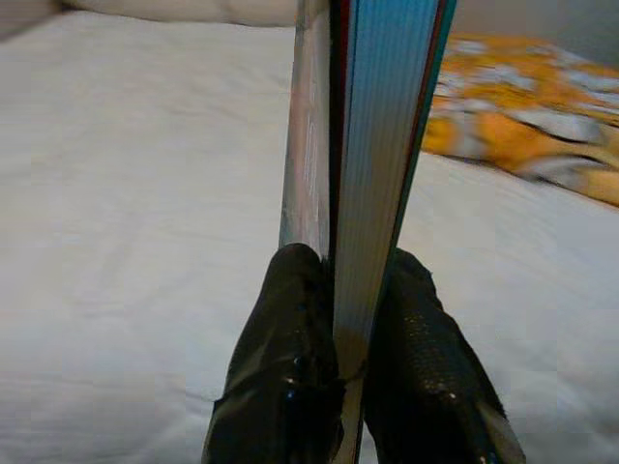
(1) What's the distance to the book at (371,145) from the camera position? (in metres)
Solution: ~0.056 m
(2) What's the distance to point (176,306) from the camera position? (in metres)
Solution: ~0.335 m
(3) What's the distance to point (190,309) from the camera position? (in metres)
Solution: ~0.335 m
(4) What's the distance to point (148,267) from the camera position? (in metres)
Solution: ~0.361 m
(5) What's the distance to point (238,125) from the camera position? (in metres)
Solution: ~0.608 m
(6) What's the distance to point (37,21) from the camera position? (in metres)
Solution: ~0.916 m
